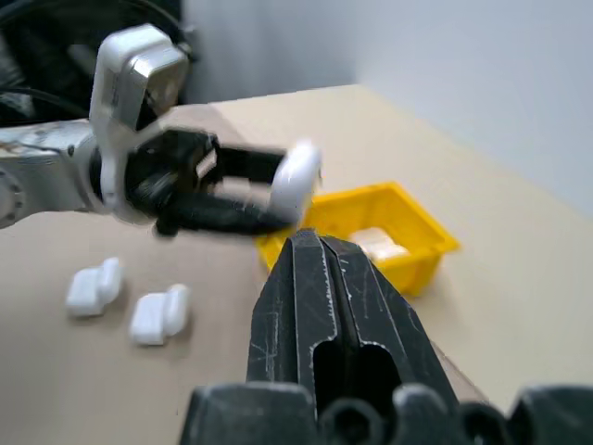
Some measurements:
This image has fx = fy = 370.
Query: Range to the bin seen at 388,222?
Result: The depth is 44.2 cm.
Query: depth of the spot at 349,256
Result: About 7.7 cm.
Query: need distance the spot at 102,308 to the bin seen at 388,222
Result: Roughly 31.9 cm.
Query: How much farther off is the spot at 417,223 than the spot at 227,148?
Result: By about 13.9 cm.
